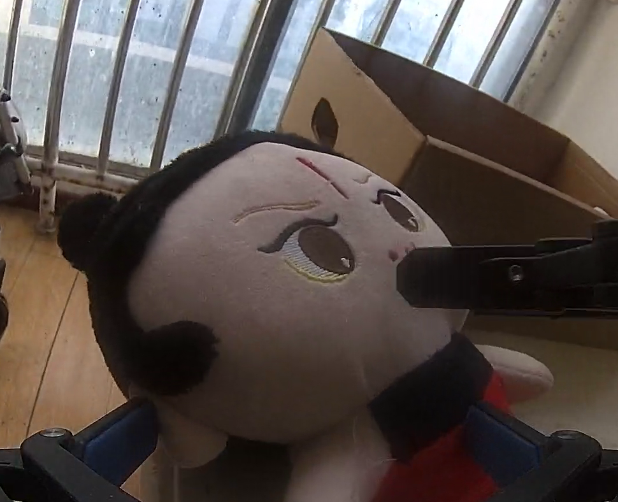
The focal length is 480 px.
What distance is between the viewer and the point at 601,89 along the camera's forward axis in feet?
2.695

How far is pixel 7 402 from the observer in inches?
25.51

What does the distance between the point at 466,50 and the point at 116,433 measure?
3.276 ft

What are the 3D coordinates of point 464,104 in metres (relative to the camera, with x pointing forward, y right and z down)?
(0.509, 0.176, -0.170)

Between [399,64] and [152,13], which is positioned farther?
[152,13]

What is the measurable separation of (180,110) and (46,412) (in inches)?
24.92

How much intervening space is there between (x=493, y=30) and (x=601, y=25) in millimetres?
266

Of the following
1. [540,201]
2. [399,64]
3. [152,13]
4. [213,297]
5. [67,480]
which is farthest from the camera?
[152,13]

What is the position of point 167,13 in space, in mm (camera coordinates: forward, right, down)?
(811, -267, -461)

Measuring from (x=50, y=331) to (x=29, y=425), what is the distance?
0.198 m

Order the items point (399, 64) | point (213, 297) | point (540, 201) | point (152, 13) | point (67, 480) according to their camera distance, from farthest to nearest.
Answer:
point (152, 13) → point (399, 64) → point (540, 201) → point (213, 297) → point (67, 480)

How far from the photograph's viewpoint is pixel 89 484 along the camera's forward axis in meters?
0.070

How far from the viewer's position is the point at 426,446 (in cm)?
12.0

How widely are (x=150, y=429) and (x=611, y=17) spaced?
112.5cm

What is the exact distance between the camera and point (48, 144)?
85.5 cm

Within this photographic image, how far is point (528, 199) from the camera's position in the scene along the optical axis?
257 mm

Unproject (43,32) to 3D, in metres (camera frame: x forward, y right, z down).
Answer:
(0.767, -0.518, -0.446)

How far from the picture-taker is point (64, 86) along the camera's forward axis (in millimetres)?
823

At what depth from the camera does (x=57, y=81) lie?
0.804m

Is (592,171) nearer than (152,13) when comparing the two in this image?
Yes

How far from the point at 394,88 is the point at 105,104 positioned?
661 millimetres

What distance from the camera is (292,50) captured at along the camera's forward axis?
2.960 ft
